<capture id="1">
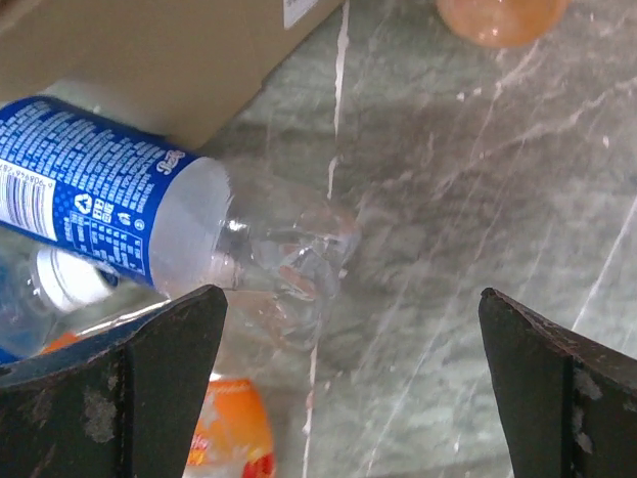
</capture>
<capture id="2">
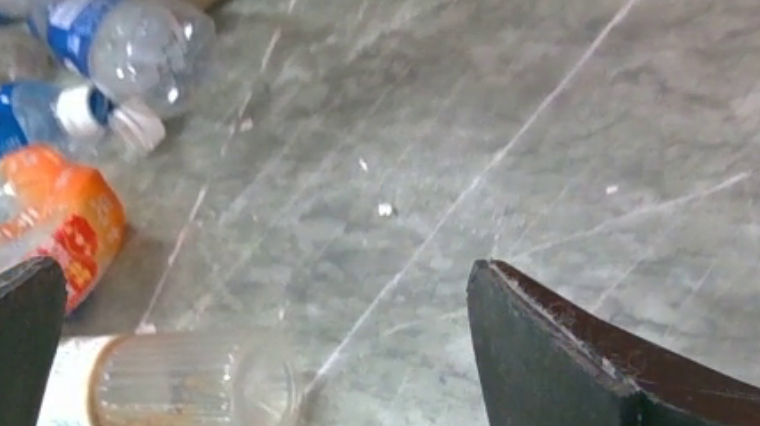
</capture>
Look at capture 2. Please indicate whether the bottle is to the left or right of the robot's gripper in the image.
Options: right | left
left
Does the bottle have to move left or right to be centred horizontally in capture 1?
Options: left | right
right
